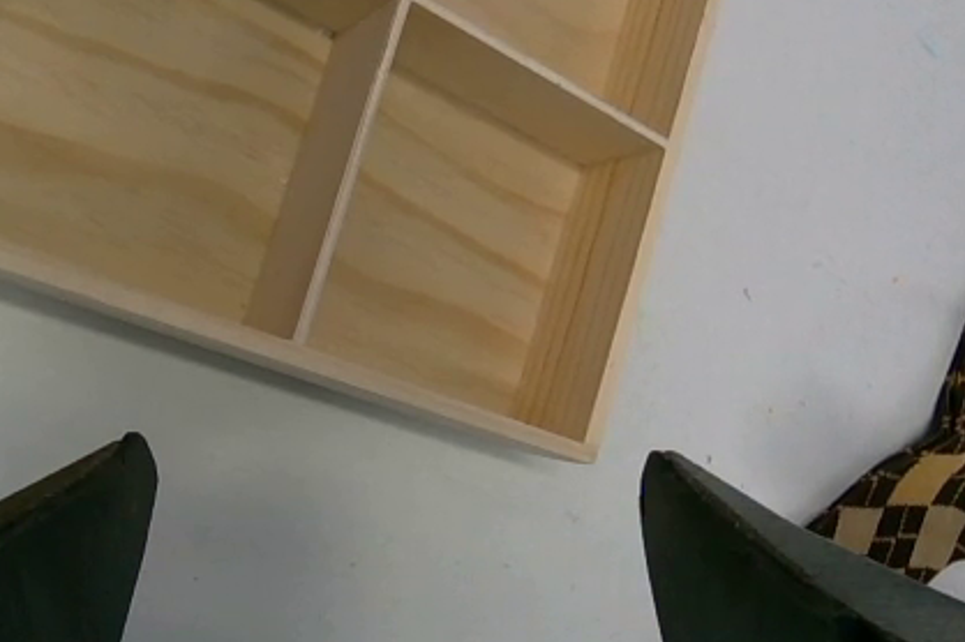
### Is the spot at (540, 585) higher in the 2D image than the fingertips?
no

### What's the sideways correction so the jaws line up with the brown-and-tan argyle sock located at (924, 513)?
right: 24 centimetres

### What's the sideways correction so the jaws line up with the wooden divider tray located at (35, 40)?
left: 11 centimetres

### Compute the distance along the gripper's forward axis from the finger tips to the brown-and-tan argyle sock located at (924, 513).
14 centimetres

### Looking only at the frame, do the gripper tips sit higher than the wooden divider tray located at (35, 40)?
no

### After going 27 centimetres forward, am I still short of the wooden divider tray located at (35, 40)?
no

